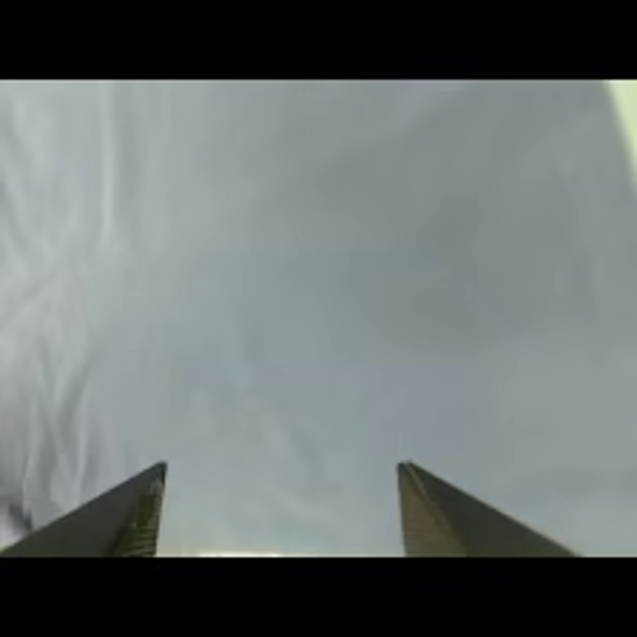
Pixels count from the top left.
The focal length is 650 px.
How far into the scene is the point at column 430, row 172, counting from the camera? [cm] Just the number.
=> 23.3
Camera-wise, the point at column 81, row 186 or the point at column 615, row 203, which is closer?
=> point at column 615, row 203
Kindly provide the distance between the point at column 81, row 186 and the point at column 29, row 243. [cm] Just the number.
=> 7.2
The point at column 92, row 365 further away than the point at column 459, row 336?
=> Yes.
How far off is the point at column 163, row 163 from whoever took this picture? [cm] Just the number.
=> 32.6
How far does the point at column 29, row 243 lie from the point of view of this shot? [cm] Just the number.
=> 42.4
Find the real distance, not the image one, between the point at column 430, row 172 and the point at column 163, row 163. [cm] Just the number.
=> 14.8
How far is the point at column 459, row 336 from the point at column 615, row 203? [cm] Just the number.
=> 6.7
